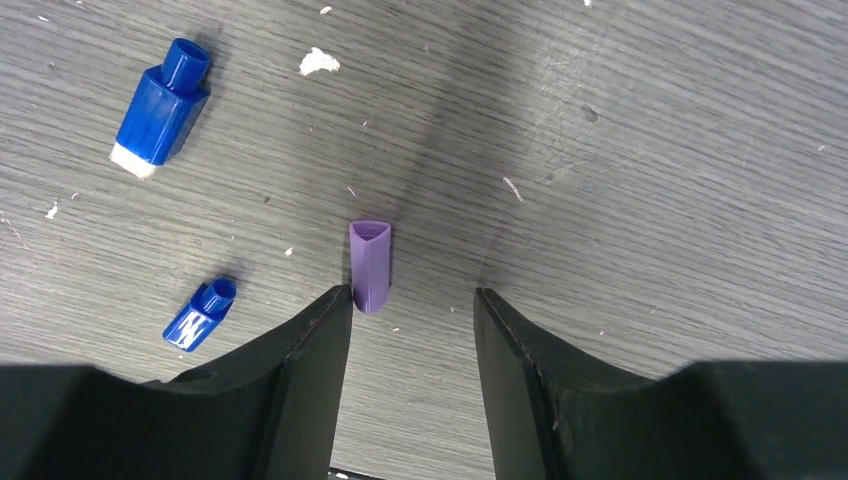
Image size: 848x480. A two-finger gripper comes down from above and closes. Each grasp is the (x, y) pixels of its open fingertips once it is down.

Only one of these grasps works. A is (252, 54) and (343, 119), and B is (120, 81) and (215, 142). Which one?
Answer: B

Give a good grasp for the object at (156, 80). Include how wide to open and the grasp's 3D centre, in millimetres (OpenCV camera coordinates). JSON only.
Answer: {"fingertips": [[106, 62], [231, 146]], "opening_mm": 36, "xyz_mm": [-67, -38, 117]}

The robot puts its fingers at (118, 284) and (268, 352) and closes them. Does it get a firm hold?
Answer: Yes

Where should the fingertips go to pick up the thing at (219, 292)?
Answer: [[163, 278], [248, 331]]

